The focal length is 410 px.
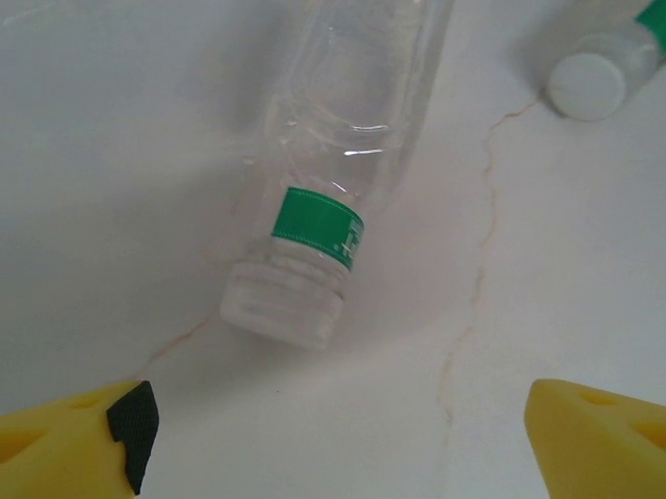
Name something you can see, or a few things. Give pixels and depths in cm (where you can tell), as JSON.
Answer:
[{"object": "green band", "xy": [317, 222]}, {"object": "white table", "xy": [125, 136], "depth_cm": 17.9}]

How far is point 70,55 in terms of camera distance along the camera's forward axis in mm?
185

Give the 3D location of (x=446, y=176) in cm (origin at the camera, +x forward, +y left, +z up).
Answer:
(20.3, -5.6, 3.6)

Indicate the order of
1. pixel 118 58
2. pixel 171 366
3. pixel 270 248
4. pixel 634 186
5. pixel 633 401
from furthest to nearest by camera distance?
pixel 634 186, pixel 118 58, pixel 171 366, pixel 270 248, pixel 633 401

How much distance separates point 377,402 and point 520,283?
8.9cm

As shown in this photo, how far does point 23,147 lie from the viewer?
170 millimetres

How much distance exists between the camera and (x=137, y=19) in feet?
0.647

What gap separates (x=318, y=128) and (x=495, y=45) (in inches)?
6.31

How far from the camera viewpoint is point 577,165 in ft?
0.723

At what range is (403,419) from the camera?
0.166 m

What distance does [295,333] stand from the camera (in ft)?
0.430

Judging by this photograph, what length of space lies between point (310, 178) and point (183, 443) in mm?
107

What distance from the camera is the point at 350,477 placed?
156 millimetres

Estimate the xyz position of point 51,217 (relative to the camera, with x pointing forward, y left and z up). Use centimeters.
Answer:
(16.4, 11.4, 1.3)

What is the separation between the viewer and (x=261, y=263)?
129mm

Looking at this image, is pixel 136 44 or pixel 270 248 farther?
pixel 136 44

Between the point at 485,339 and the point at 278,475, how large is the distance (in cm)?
10.3
